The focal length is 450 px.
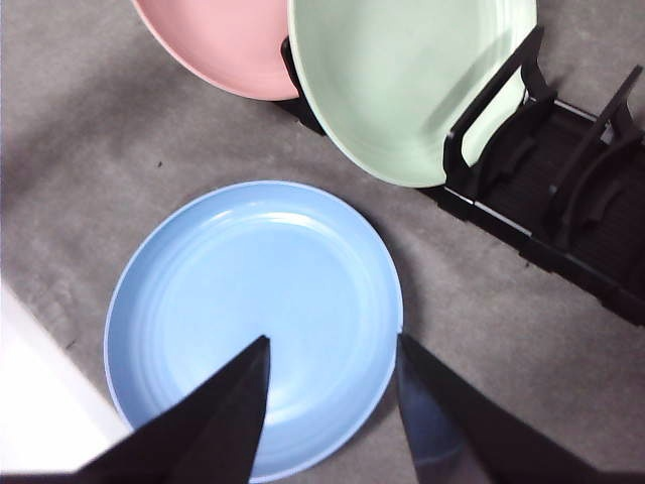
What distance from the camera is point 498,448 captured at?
0.230 feet

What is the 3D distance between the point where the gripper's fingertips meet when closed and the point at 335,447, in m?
0.162

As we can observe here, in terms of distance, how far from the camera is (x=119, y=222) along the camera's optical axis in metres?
0.372

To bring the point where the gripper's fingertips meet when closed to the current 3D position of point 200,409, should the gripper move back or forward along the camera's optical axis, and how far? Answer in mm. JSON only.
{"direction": "back", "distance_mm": 40}

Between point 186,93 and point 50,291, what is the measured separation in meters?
0.204

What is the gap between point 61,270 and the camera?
0.362 meters

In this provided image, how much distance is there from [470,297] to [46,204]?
353 mm

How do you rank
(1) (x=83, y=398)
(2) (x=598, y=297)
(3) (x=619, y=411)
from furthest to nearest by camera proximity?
(1) (x=83, y=398) → (2) (x=598, y=297) → (3) (x=619, y=411)

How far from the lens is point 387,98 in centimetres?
30.4

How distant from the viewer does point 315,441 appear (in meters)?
0.271

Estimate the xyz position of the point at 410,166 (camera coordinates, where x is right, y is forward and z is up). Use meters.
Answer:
(0.054, 0.305, 0.049)

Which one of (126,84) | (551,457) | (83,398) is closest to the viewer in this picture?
(551,457)

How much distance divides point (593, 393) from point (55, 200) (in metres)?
0.428

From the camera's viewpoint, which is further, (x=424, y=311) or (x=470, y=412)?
(x=424, y=311)

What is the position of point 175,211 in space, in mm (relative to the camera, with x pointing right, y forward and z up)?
(-113, 333, 21)

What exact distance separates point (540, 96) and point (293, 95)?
0.181m

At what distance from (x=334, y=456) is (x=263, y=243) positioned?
0.500 feet

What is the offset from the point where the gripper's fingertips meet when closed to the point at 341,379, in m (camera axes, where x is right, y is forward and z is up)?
(0.006, 0.168, -0.060)

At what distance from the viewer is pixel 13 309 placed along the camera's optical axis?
13.99 inches

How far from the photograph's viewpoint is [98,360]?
1.078 ft

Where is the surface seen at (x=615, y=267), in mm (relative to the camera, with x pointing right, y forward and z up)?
(180, 289, -17)

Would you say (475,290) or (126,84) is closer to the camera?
(475,290)

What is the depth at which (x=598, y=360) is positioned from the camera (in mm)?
278

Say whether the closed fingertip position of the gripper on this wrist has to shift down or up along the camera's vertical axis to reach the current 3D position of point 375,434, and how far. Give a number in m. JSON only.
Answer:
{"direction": "down", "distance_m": 0.090}

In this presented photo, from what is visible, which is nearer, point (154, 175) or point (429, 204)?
point (429, 204)

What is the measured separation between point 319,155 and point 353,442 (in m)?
0.213

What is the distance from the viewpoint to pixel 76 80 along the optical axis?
444mm
